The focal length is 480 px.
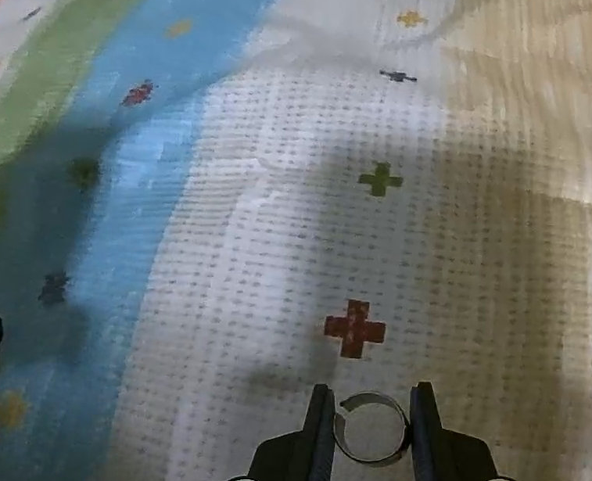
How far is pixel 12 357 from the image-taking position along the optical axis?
0.188 meters

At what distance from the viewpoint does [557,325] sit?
0.141m

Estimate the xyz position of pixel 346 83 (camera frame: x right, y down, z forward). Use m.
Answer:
(0.021, -0.071, 0.209)

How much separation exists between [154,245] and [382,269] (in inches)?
3.70

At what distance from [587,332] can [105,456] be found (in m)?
0.179

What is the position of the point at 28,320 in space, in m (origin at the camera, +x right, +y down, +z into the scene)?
(-0.125, 0.033, 0.195)

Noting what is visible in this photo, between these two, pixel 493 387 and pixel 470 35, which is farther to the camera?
pixel 470 35

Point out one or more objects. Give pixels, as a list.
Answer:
- silver open-band ring (374, 428)

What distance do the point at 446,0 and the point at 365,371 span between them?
0.206 meters

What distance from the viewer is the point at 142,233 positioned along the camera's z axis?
0.199 meters

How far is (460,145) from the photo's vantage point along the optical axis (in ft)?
0.591

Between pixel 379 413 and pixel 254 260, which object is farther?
pixel 254 260

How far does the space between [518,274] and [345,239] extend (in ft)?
0.207

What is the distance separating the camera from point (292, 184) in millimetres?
190

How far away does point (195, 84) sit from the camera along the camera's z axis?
23.9 cm

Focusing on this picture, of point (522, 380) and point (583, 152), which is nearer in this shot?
point (522, 380)

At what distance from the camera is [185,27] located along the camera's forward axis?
27.2 centimetres

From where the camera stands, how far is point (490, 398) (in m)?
0.136
